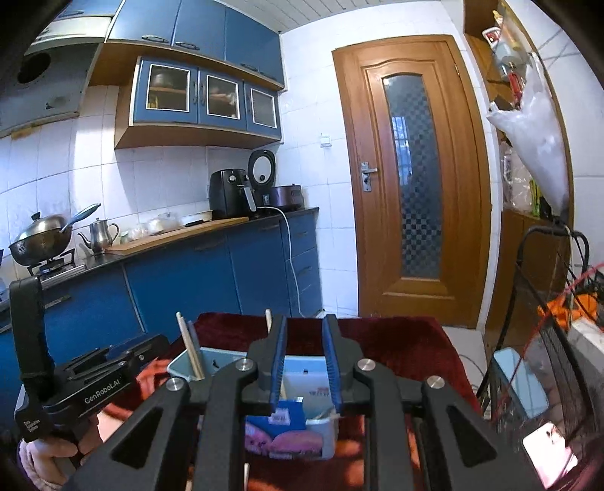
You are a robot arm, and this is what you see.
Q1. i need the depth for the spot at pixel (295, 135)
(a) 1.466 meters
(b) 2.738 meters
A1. (a)

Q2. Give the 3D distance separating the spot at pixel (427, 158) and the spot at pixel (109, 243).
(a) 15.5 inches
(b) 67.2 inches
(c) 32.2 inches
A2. (b)

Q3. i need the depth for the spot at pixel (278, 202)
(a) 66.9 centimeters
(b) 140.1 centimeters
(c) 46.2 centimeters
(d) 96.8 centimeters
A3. (b)

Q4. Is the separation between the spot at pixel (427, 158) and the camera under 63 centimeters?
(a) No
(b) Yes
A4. (a)

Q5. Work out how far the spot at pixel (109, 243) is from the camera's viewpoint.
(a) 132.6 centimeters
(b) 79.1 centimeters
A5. (b)

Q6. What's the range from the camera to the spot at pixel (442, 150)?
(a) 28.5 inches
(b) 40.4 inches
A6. (b)

